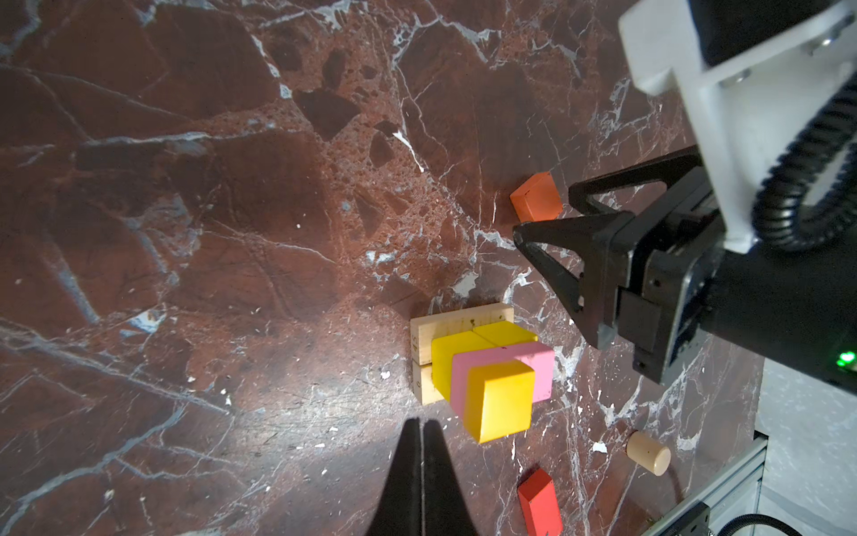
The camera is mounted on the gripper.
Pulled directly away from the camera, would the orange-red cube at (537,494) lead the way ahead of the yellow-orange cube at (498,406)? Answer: yes
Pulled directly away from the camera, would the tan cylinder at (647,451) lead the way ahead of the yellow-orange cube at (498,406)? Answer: yes
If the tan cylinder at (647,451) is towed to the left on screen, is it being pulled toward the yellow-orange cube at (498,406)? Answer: yes
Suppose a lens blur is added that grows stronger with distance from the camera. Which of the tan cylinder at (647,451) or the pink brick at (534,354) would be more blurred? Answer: the tan cylinder
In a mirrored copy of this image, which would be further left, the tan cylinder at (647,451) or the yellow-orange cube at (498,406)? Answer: the tan cylinder
